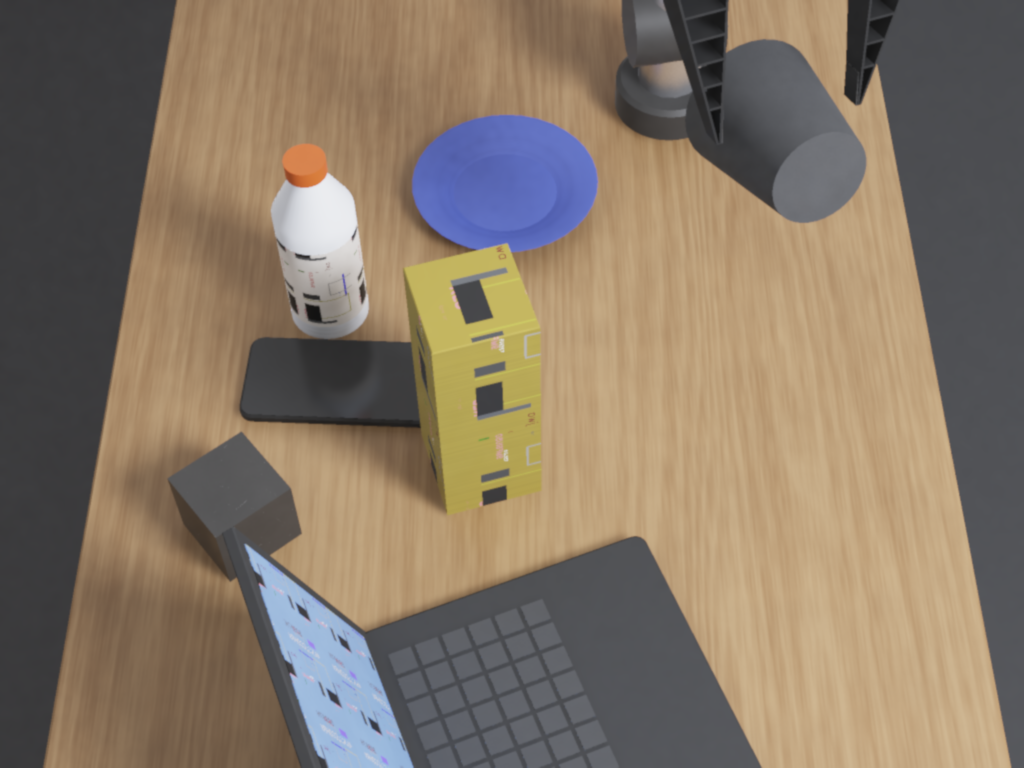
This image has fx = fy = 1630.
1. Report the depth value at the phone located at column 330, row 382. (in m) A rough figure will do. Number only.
1.22
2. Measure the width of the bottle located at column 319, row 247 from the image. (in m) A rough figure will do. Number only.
0.06
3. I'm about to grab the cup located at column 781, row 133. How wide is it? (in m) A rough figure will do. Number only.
0.11
